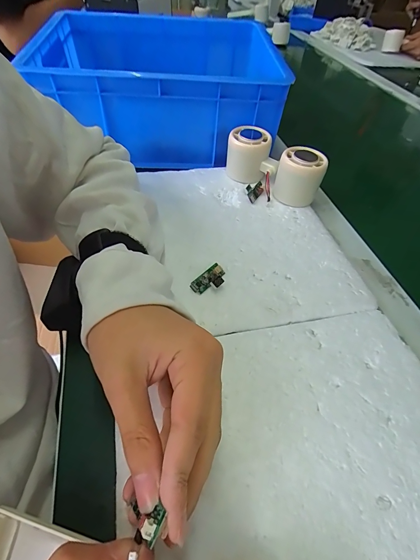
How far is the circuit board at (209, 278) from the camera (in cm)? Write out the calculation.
Edges: (194, 292), (223, 269)
Real size ≈ 3.6 cm
Size in the image = √((223 - 194)² + (292 - 269)²) = 37 px
Focal length ≈ 300 px
Distance = focal length × real size / size in the image = 300 × 3.6 / 37 = 29.2 cm
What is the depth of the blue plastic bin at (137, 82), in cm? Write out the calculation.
Edges: (12, 64), (295, 78)
Real size ≈ 44.5 cm
Size in the image = √((295 - 12)² + (78 - 64)²) = 283 px
Distance = focal length × real size / size in the image = 300 × 44.5 / 283 = 47.2 cm
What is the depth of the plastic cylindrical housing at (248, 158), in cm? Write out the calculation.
Edges: (248, 125), (248, 183)
Real size ≈ 8.0 cm
Size in the image = 183 - 125 = 58 px
Distance = focal length × real size / size in the image = 300 × 8.0 / 58 = 41.4 cm
